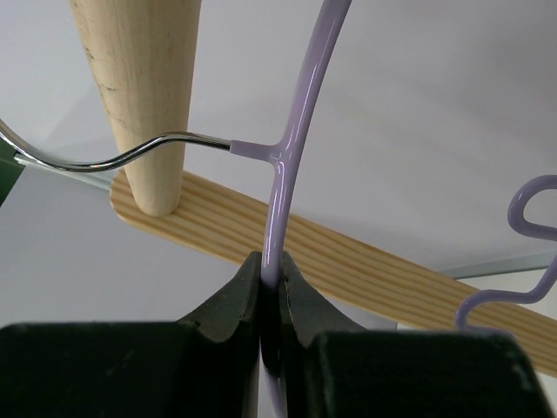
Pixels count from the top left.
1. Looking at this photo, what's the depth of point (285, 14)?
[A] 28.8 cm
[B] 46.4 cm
[A]
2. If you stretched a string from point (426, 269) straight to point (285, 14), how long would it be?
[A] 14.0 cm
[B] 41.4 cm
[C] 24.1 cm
[C]
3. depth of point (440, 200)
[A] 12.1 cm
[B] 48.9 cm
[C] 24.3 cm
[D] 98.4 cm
[B]
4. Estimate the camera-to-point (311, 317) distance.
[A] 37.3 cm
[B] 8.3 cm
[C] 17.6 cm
[B]
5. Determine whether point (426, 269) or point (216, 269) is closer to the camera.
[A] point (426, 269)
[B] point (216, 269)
[A]
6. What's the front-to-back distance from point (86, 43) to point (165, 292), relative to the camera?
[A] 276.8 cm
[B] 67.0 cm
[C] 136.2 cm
[B]
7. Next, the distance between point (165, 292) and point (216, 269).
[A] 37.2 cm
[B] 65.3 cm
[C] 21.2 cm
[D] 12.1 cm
[D]
